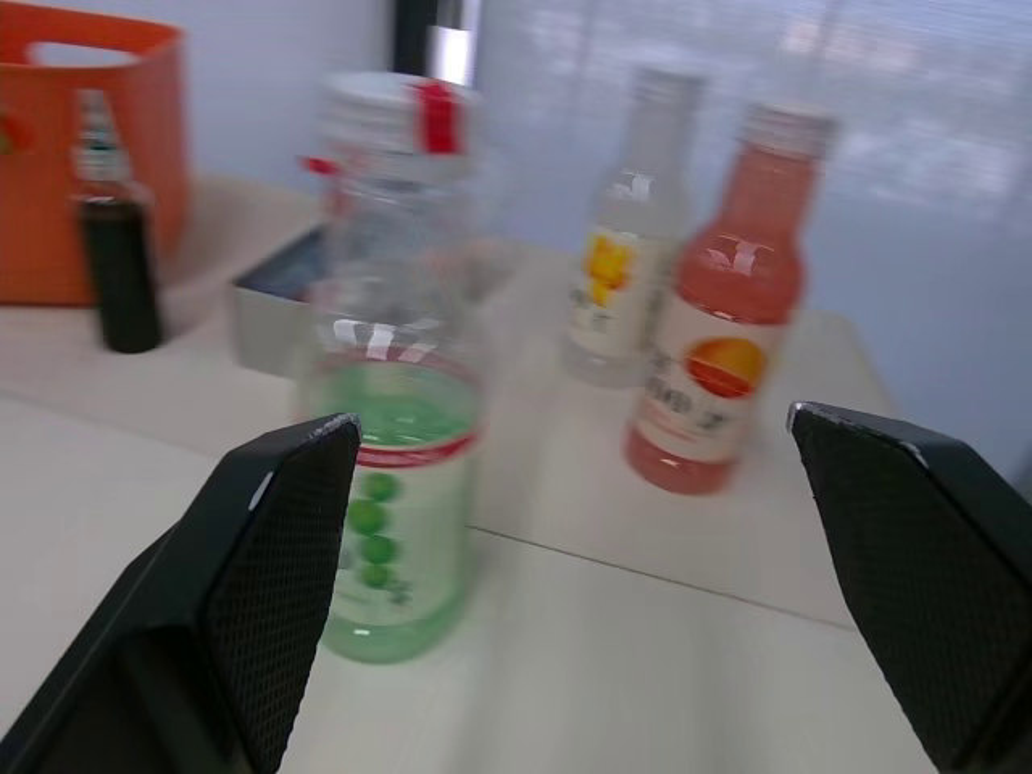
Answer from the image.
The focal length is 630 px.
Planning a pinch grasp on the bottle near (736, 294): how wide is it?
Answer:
Approximately 59 mm.
